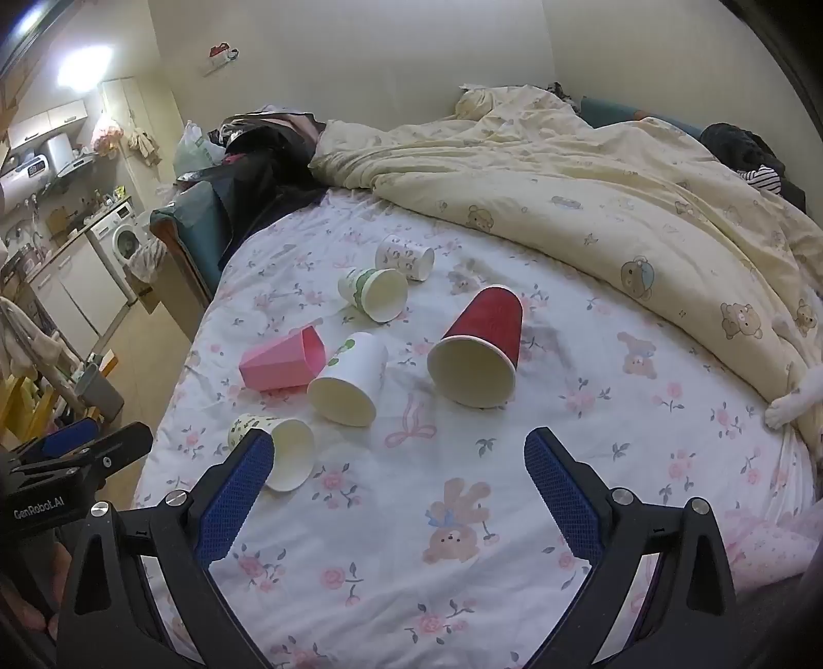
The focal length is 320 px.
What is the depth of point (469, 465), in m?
0.261
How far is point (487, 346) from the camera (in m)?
0.256
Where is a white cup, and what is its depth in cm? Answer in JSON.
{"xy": [344, 393], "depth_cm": 28.5}
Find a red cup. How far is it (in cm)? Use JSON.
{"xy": [472, 365], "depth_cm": 27.7}
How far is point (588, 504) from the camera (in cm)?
6.3
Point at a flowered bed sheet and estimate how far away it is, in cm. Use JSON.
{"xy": [338, 572], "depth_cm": 20.6}
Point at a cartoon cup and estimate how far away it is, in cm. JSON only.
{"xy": [292, 437], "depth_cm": 27.3}
